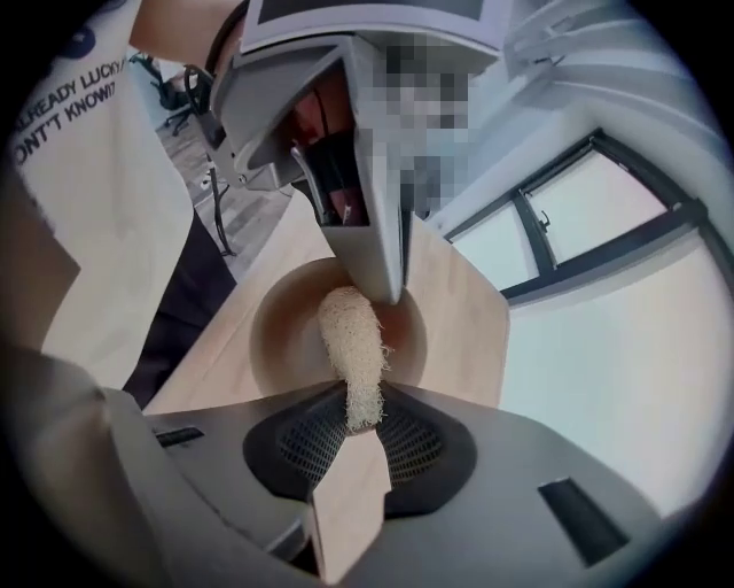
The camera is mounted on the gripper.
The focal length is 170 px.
Prompt: Locate a scrubber with one point.
Response: [350, 345]

Prompt: Is the distance from the camera to the spot at [329, 161] greater than the distance to the spot at [466, 260]? True or false?
Response: False.

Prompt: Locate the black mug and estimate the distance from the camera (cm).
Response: This photo doesn't show any black mug.

Prompt: What's the distance to the spot at [432, 420] from the camera position?
Response: That's 4.1 cm.

